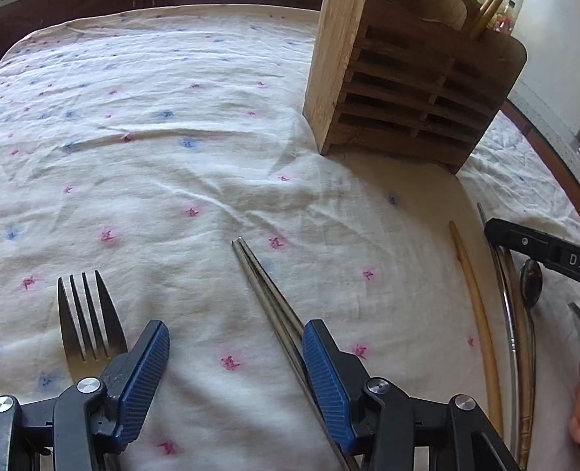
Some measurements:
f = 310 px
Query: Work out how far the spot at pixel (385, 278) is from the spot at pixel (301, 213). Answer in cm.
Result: From the spot at pixel (385, 278) to the spot at pixel (301, 213) it is 5.8cm.
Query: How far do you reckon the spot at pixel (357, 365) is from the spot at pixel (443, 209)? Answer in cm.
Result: Measured in 3D, the distance from the spot at pixel (357, 365) to the spot at pixel (443, 209) is 16.7cm.
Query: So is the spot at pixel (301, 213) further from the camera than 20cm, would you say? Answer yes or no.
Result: no
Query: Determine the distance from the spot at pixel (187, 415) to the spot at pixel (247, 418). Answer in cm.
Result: The 3D distance between the spot at pixel (187, 415) and the spot at pixel (247, 418) comes to 2.3cm.
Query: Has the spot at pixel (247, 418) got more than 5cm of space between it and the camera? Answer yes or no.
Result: yes
